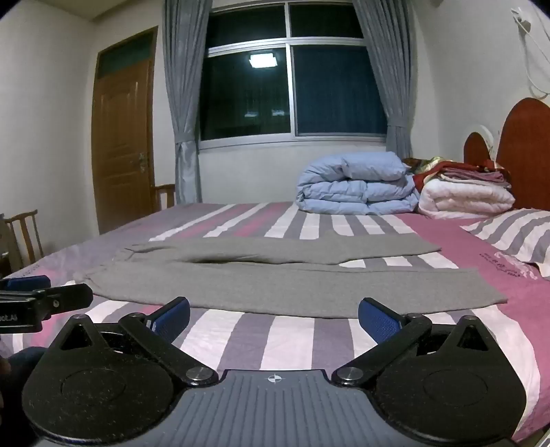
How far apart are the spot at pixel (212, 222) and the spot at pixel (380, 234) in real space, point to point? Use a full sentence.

distance from the spot at pixel (212, 222) to the spot at pixel (380, 234) is roughly 2.2 ft

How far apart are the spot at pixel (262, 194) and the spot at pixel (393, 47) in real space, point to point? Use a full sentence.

distance from the spot at pixel (262, 194) to the spot at pixel (393, 47) is roughly 5.6 ft

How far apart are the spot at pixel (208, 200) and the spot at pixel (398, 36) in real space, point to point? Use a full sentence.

distance from the spot at pixel (208, 200) to the spot at pixel (398, 36) is roughly 7.2 ft

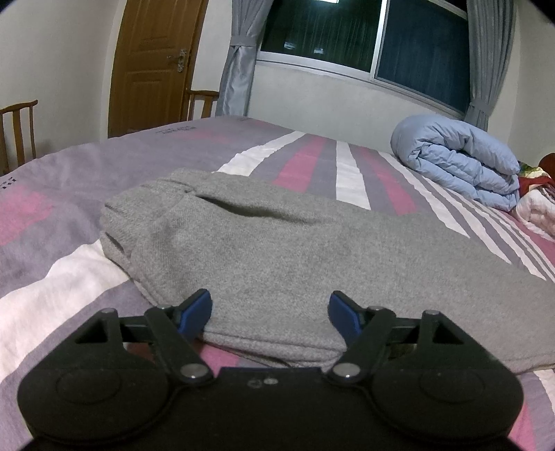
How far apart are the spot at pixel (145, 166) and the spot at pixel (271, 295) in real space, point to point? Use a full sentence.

distance from the spot at pixel (145, 166) to the spot at pixel (271, 295) is roughly 1.1 ft

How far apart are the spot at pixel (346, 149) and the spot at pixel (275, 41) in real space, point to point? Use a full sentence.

distance from the spot at pixel (346, 149) to the spot at pixel (275, 41) is roughly 3.8 ft

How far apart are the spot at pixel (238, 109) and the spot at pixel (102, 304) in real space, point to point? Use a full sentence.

distance from the spot at pixel (238, 109) to the spot at pixel (102, 304) is roughly 5.4 ft

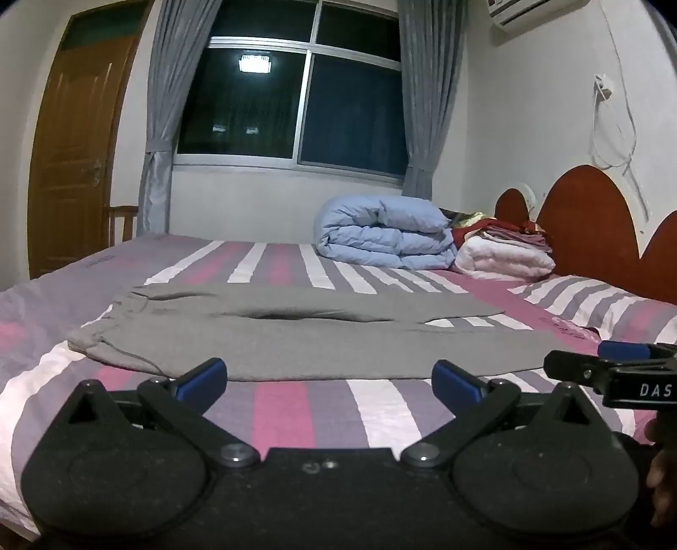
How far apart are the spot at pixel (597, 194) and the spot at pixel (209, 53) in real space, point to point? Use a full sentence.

distance from the spot at pixel (597, 194) to the spot at pixel (209, 53) is roughly 8.0 ft

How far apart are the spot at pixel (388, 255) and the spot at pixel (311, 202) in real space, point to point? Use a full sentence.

distance from the spot at pixel (388, 255) to the spot at pixel (311, 202) is roughly 3.2 ft

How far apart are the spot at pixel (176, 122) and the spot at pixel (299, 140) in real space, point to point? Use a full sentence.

distance from the spot at pixel (176, 122) to the spot at pixel (299, 140) is roughly 2.7 ft

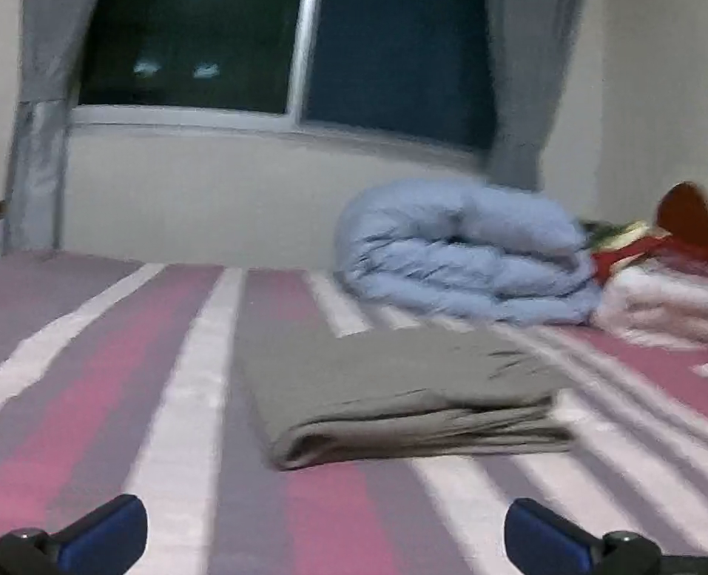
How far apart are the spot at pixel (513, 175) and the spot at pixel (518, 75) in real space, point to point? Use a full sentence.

distance from the spot at pixel (513, 175) to the spot at pixel (518, 75) is roughly 1.3 ft

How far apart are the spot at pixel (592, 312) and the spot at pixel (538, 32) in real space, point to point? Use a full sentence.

distance from the spot at pixel (592, 312) to the spot at pixel (538, 32) is roughly 4.3 ft

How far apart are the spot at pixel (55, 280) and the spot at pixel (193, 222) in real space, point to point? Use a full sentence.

distance from the spot at pixel (55, 280) to the spot at pixel (193, 222) is roughly 3.0 ft

